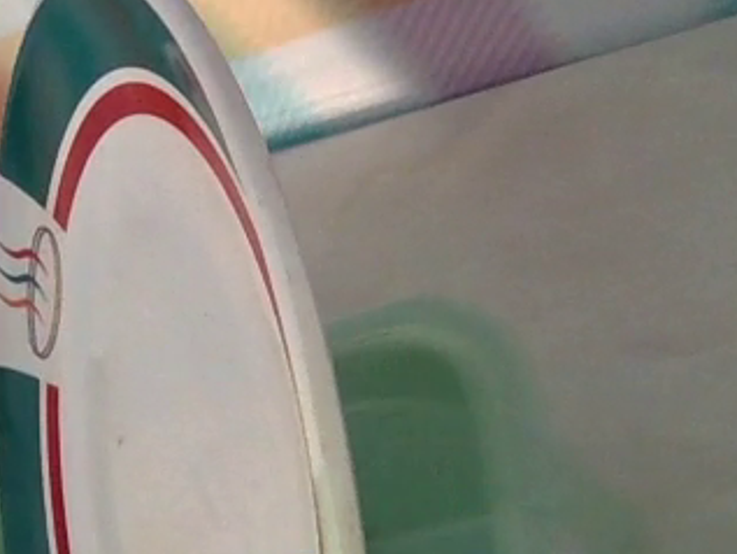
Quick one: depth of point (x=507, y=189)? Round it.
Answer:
0.54 meters
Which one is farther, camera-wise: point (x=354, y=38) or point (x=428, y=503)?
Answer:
point (x=354, y=38)
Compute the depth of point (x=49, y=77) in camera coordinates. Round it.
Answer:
0.17 meters
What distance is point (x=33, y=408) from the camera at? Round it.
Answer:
0.22 meters
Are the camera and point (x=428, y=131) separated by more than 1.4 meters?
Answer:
nope
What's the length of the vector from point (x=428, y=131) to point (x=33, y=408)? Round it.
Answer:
0.41 meters
